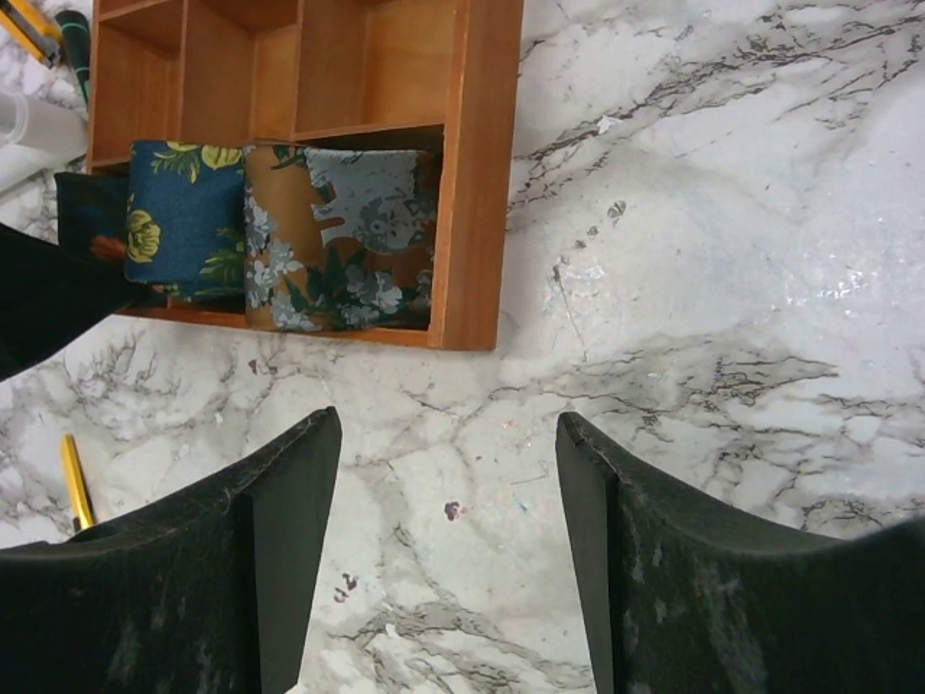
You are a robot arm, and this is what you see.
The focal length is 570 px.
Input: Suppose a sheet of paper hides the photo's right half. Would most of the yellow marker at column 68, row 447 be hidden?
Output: no
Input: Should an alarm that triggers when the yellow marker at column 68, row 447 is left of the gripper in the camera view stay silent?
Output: no
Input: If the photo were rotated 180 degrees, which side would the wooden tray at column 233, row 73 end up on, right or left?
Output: right
